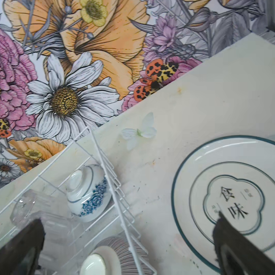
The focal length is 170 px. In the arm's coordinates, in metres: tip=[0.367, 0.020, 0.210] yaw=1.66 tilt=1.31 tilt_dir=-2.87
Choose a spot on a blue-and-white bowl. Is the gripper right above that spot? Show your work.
Blue-and-white bowl: pixel (89, 196)
Where the gripper would land: (217, 274)
Gap right in the image ~ -0.178 m
Gap up in the image ~ 0.119 m
Image right, in the arm's axes = (cos(yaw), sin(yaw)) = (cos(1.66), sin(1.66)) = (-0.089, 0.996)
Image up, in the arm's axes = (-sin(yaw), cos(yaw)) = (-0.996, -0.089)
Move = gap right * image right + gap up * image up = -0.178 * (-0.089, 0.996) + 0.119 * (-0.996, -0.089) = (-0.103, -0.188) m
New position = tip + move = (0.367, 0.020) + (-0.103, -0.188) = (0.264, -0.168) m
Distance to move = sqrt((-0.103)**2 + (-0.188)**2) = 0.214 m
Lined up (within 0.02 m)? 0.214 >= 0.02, so no
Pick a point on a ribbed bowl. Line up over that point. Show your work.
Ribbed bowl: pixel (113, 258)
Where the gripper would land: (217, 274)
Gap right in the image ~ -0.109 m
Gap up in the image ~ 0.019 m
Image right, in the arm's axes = (cos(yaw), sin(yaw)) = (cos(1.66), sin(1.66)) = (-0.089, 0.996)
Image up, in the arm's axes = (-sin(yaw), cos(yaw)) = (-0.996, -0.089)
Move = gap right * image right + gap up * image up = -0.109 * (-0.089, 0.996) + 0.019 * (-0.996, -0.089) = (-0.009, -0.110) m
New position = tip + move = (0.367, 0.020) + (-0.009, -0.110) = (0.358, -0.090) m
Distance to move = sqrt((-0.009)**2 + (-0.110)**2) = 0.110 m
Lined up before the move (within 0.02 m)? 0.110 >= 0.02, so no
